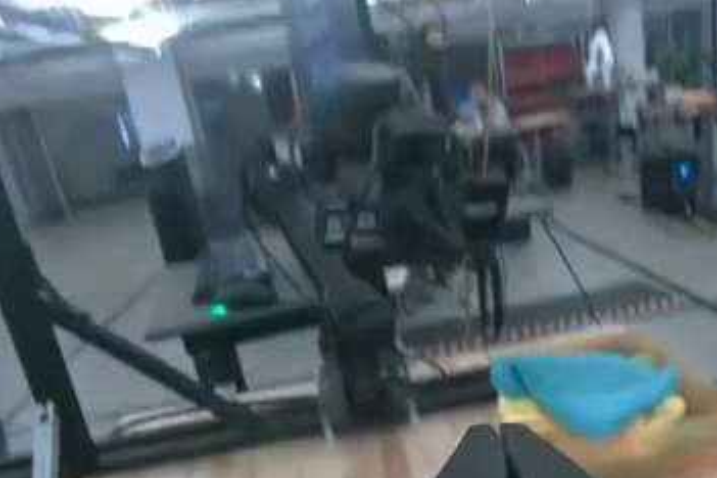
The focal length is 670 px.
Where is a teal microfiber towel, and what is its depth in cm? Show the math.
Position in the image: (593, 391)
Edges: (501, 395), (673, 395)
Apparent span = 673 - 501 = 172 px
Real span ~ 17.0 cm
Depth = focal length * real span / apparent span = 670 * 17.0 / 172 = 66.2 cm
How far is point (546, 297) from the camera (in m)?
3.638
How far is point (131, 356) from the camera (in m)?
0.805
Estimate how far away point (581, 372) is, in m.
0.664
